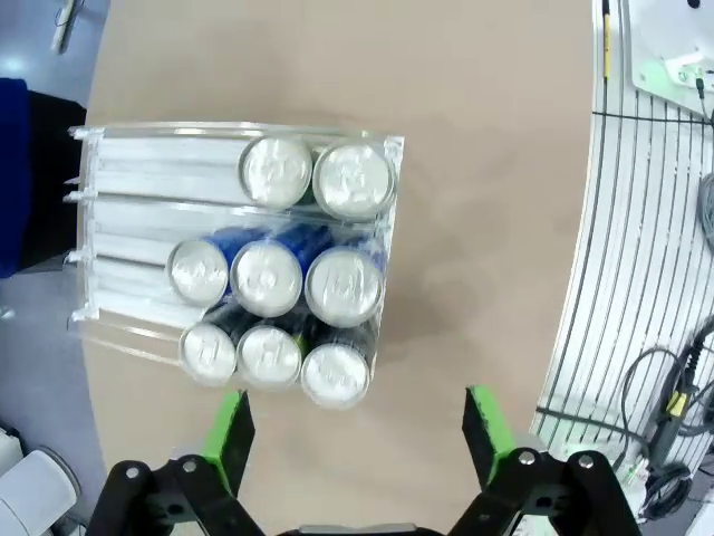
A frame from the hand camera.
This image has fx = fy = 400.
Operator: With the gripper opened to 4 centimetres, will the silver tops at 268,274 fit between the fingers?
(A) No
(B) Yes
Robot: (A) No
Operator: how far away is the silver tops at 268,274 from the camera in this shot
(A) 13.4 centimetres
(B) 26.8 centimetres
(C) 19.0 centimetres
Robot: (B) 26.8 centimetres
